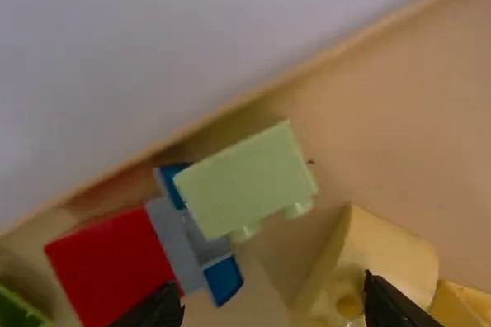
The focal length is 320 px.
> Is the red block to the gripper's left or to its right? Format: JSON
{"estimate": "left"}
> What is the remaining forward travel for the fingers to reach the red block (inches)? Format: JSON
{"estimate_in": 0.2}
